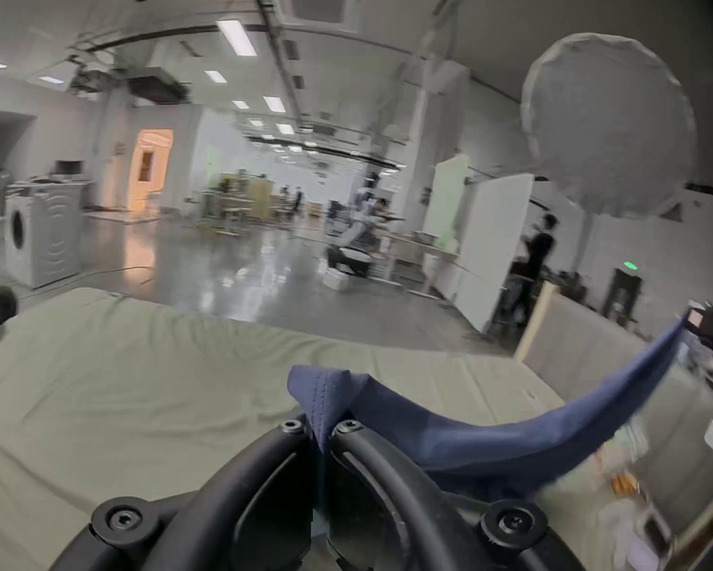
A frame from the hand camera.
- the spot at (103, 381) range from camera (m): 0.40
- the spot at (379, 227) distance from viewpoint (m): 4.35
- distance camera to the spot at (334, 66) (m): 5.70
